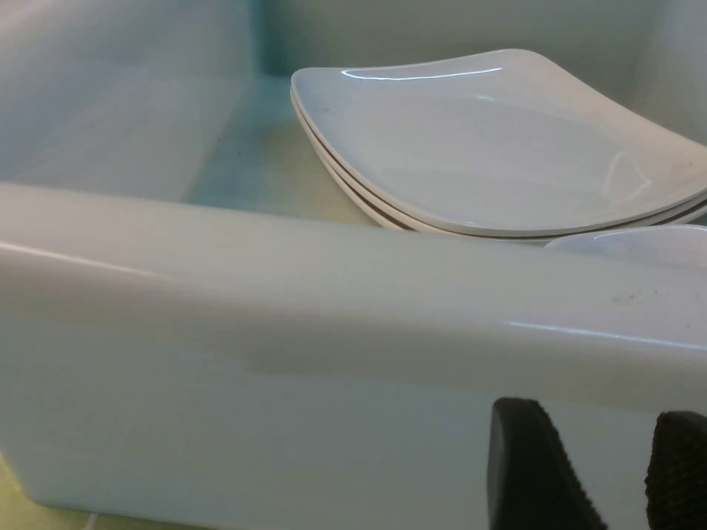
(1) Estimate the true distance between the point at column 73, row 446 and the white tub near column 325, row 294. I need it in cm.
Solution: 11.1
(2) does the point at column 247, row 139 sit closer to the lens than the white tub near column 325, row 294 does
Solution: No.
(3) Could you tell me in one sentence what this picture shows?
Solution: A close-up of a pale, glossy tub or basin with a small stack of white, curved-edged dishes inside it, and two dark gripper fingertips at the lower right.
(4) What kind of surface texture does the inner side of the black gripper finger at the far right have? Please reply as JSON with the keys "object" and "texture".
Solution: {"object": "black gripper finger at the far right", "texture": "rough and bumpy"}
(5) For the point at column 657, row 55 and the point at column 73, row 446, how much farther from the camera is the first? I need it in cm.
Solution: 31.6
